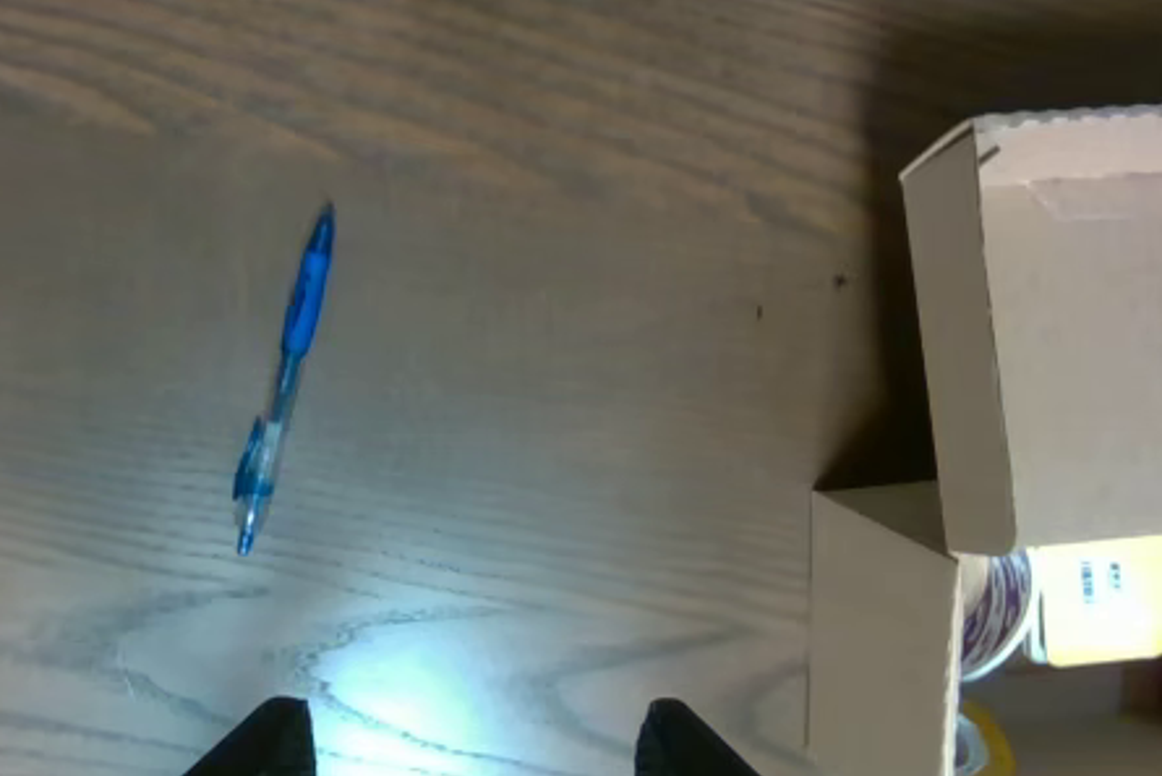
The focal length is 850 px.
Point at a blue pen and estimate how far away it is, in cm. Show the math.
Pixel: (257, 471)
Edge pixels: (238, 548), (326, 204)
Size in the image = sqrt((326 - 238)^2 + (548 - 204)^2) = 355 px
True size ≈ 14.7 cm
Distance from the camera = focal length * true size / size in the image = 850 * 14.7 / 355 = 35.2 cm
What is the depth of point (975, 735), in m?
0.36
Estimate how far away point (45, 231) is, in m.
0.33
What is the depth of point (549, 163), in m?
0.34
